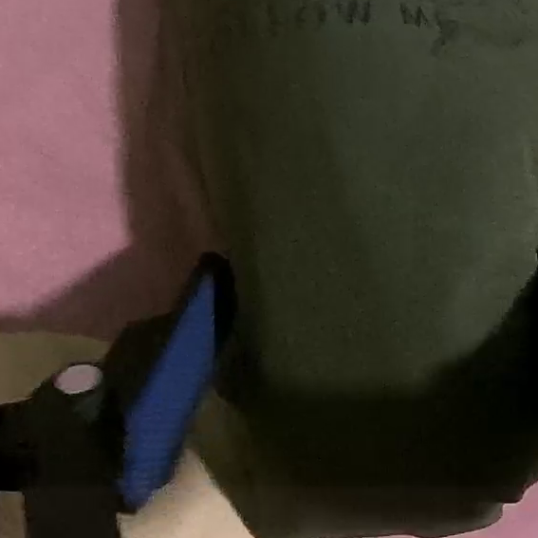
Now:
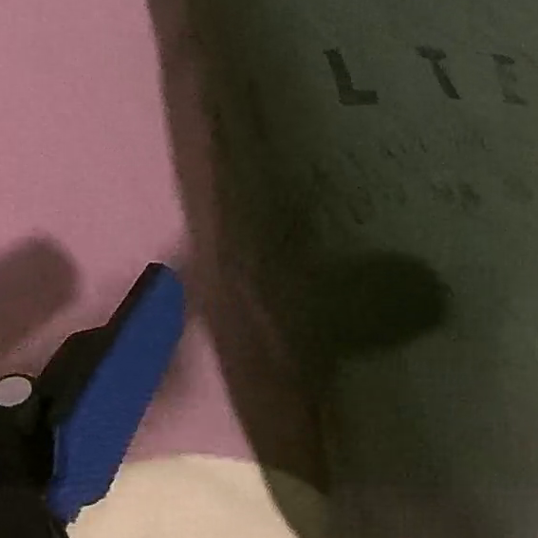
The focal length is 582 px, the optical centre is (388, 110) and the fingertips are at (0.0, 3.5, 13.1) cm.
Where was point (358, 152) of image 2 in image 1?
out of view
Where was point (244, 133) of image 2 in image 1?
out of view
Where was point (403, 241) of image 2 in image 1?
[362, 58]
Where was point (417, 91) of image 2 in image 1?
out of view
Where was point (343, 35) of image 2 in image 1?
out of view
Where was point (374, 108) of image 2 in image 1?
out of view
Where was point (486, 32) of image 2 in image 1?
out of view
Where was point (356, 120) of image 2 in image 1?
out of view
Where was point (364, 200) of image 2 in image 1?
[317, 5]
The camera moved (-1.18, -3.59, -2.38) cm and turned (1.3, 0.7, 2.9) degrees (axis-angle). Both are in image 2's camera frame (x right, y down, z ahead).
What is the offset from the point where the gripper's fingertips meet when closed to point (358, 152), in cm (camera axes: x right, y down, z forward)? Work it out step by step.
In image 1: out of view, so can't triangulate
Depth ≈ 15.2 cm
Right of the camera = (x − centre x) × depth ÷ focal length = (358 − 388) × 15.2 ÷ 582 = -0.8 cm
Down from the camera = (y − centre y) × depth ÷ focal length = (152 − 110) × 15.2 ÷ 582 = 1.1 cm
From the fingertips = (right, down, depth) − fingertips = (-0.8, 1.1, 15.2) − (0.0, 3.5, 13.1) = (-0.8, -2.4, 2.1) cm
Between the fingers? no
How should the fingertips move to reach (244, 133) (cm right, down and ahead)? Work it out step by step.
In image 1: out of view, so can't triangulate
Depth ≈ 16.9 cm
Right of the camera = (x − centre x) × depth ÷ focal length = (244 − 388) × 16.9 ÷ 582 = -4.2 cm
Down from the camera = (y − centre y) × depth ÷ focal length = (133 − 110) × 16.9 ÷ 582 = 0.7 cm
From the fingertips = (right, down, depth) − fingertips = (-4.2, 0.7, 16.9) − (0.0, 3.5, 13.1) = (-4.2, -2.8, 3.8) cm
Between the fingers? no
